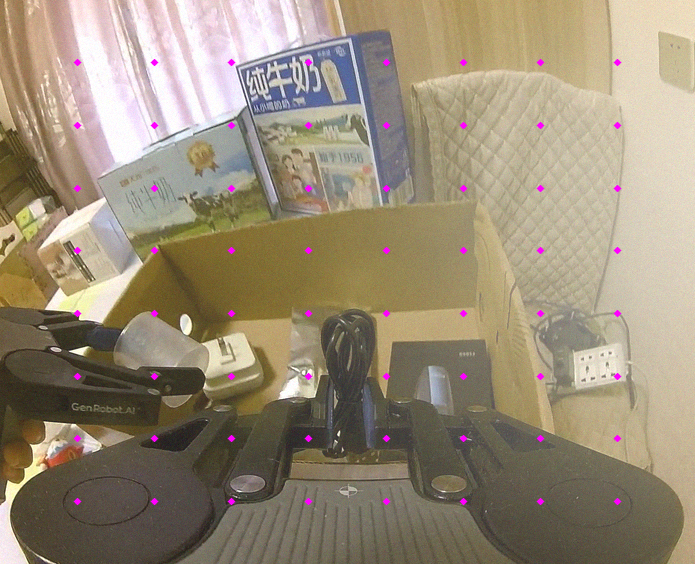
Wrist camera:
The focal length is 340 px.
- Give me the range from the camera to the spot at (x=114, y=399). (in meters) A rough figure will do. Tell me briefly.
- Roughly 0.13 m.
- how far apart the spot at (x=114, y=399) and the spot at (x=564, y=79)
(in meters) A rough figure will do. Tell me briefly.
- Best guess: 0.73 m.
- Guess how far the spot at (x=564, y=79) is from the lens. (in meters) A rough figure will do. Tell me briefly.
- Its depth is about 0.45 m.
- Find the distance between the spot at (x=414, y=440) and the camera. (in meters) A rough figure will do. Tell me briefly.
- The camera is 0.07 m from the spot at (x=414, y=440).
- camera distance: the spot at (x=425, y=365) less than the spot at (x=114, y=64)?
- yep
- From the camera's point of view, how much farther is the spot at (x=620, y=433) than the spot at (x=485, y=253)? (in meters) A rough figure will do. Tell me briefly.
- 0.20 m, approximately.
